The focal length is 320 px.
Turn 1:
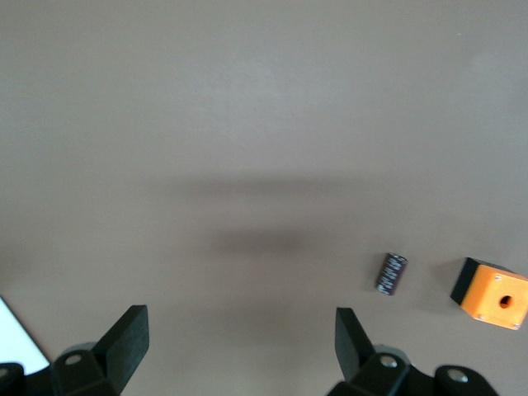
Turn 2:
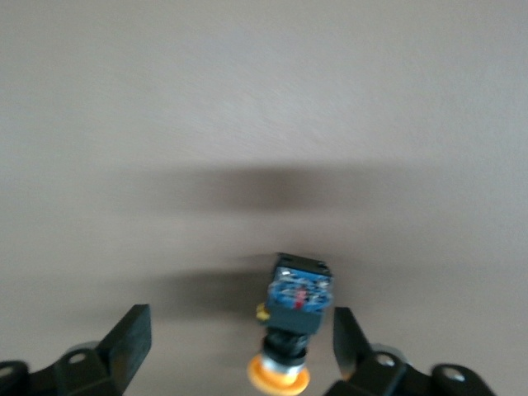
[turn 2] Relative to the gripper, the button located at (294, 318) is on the right.
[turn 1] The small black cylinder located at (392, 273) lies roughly 0.389 m from the fingertips.
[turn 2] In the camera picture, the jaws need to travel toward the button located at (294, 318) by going down.
